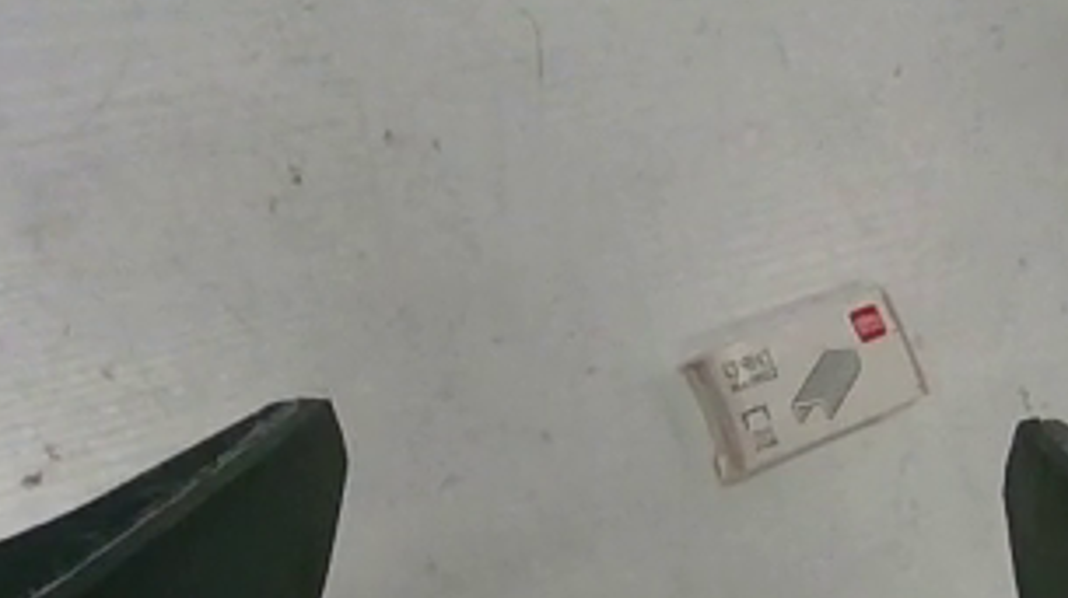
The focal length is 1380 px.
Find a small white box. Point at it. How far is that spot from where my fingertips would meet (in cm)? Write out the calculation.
Where the fingertips would meet: pixel (667, 446), depth ≈ 14.9 cm
Small white box: pixel (817, 368), depth ≈ 34.4 cm
Forward = object depth − fingertip depth = 34.4 − 14.9 = 19.5 cm
Right of the fingertips ≈ 3.1 cm
Down from the fingertips ≈ 0.3 cm
Distance = √(forward² + right² + down²) = √(19.5² + 3.1² + 0.3²) = 19.7 cm
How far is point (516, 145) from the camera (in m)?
0.336
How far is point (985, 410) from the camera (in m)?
0.370
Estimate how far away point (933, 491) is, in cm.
35.9
